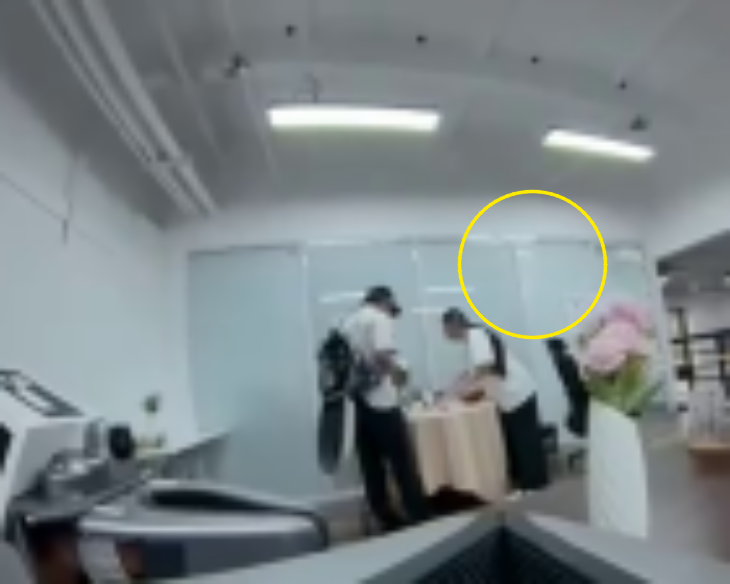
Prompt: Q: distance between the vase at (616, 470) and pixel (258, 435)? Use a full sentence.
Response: From the vase at (616, 470) to pixel (258, 435) it is 3.27 m.

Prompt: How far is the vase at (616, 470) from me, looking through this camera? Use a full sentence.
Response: The vase at (616, 470) appears at a camera distance of 0.29 m.

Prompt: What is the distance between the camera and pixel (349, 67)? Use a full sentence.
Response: The z-distance from the camera to pixel (349, 67) is 2.80 m.

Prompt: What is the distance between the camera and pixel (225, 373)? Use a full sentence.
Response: The distance between the lens and pixel (225, 373) is 3.27 m.

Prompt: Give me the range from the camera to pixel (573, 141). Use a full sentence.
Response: In this image, the depth of pixel (573, 141) is roughly 2.58 m.

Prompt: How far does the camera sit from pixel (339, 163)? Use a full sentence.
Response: Relative to the camera, pixel (339, 163) sits at a depth of 3.75 m.

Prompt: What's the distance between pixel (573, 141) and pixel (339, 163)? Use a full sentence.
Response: Pixel (573, 141) and pixel (339, 163) sit about 2.25 m from each other.

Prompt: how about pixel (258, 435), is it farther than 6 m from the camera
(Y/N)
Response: N.

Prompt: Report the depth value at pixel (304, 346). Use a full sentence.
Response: The range from the camera to pixel (304, 346) is 3.32 m.

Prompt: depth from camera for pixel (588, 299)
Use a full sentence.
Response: In camera coordinates, pixel (588, 299) has a depth of 3.49 m.

